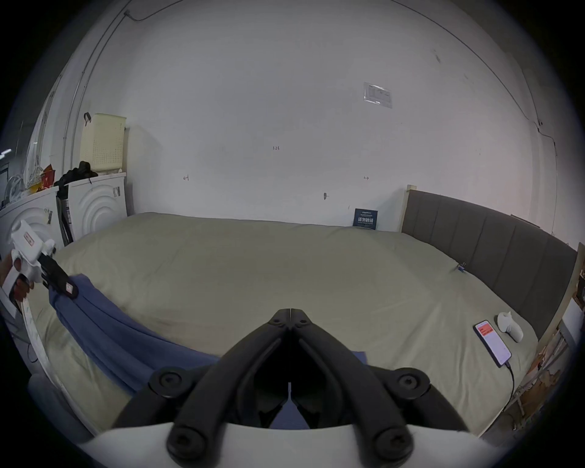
Next: depth of pixel (x=359, y=292) minus depth of pixel (x=351, y=337). Measure in mm.
136 mm

Estimate the distance that separates pixel (x=325, y=173) and pixel (x=262, y=96). Measure in mm.
660 mm

which one closer to camera, pixel (x=282, y=320) or pixel (x=257, y=170)?
pixel (x=282, y=320)

